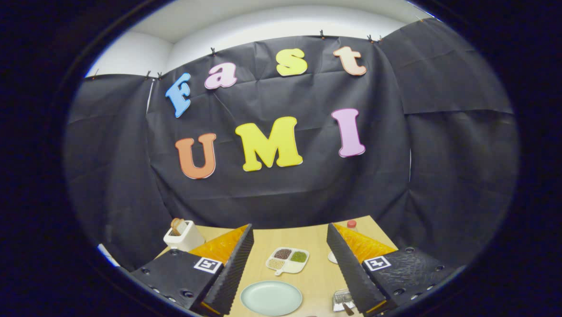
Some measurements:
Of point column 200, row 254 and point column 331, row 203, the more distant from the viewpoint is point column 331, row 203.
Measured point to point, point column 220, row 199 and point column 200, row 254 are 0.843 m apart.
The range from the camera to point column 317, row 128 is 0.775 m.
